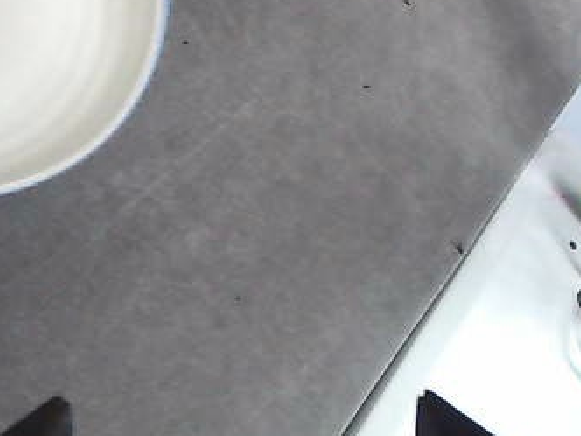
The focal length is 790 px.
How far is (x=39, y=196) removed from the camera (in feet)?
1.067

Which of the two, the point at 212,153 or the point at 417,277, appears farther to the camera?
the point at 417,277

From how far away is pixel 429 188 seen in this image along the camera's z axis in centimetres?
45.9

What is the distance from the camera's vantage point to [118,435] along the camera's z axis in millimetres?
311

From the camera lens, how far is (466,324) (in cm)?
44.1

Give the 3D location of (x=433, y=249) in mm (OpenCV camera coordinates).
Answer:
(78, 17, 443)

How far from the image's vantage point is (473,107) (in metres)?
0.504

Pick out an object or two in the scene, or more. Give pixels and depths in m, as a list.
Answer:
- desk (252, 156): 0.396 m

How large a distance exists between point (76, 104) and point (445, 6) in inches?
11.55

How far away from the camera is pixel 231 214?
378mm

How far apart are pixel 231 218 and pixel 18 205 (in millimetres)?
101

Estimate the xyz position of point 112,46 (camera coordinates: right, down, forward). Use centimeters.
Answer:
(-7.5, -7.3, 33.4)

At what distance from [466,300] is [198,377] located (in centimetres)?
17.6

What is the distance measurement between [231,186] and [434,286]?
5.07 inches

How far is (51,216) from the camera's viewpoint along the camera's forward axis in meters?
0.325

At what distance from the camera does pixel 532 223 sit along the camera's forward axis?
50.1 centimetres

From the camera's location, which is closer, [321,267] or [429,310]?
[321,267]
